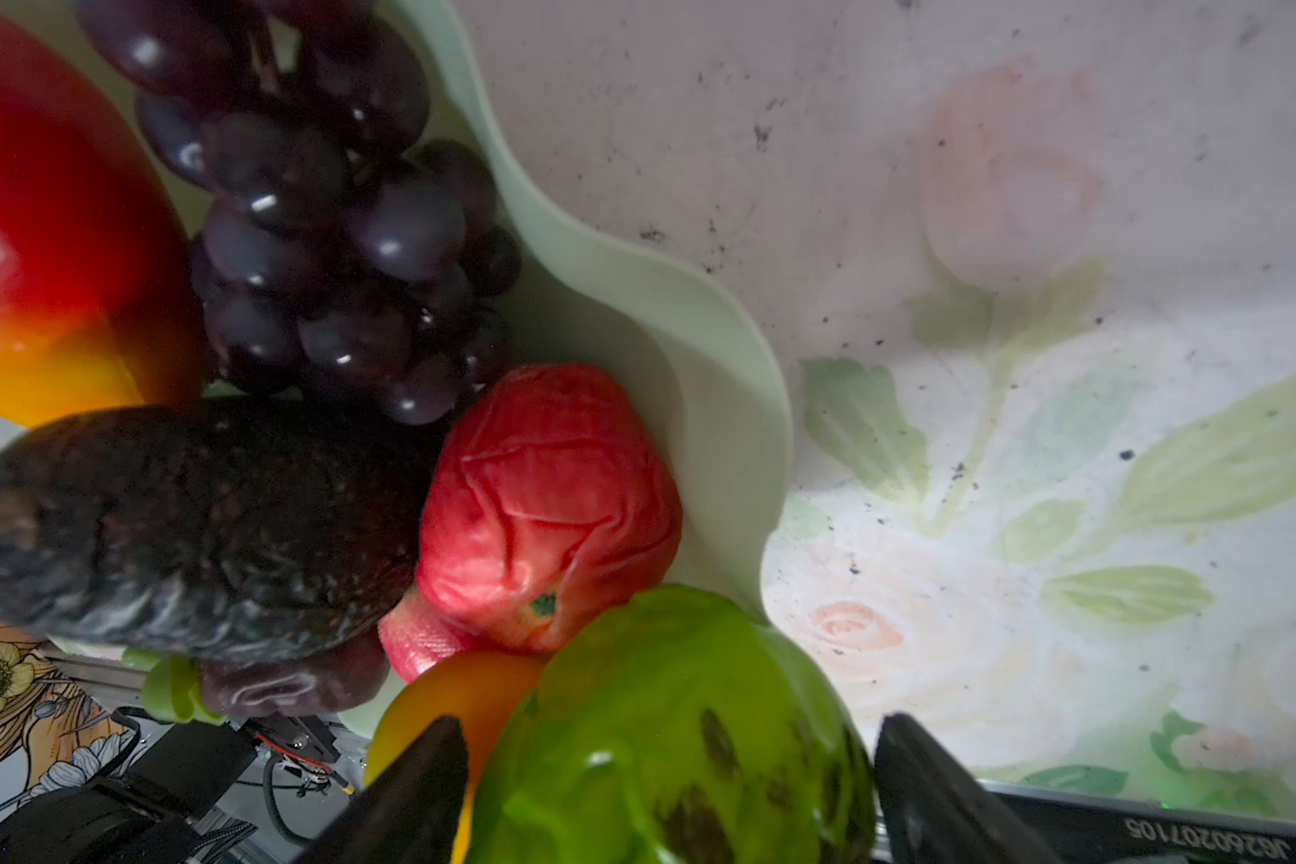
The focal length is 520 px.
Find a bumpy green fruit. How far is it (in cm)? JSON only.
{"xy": [649, 680], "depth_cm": 8.1}
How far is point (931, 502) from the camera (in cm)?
15.3
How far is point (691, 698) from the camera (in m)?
0.078
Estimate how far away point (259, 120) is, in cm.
7.1
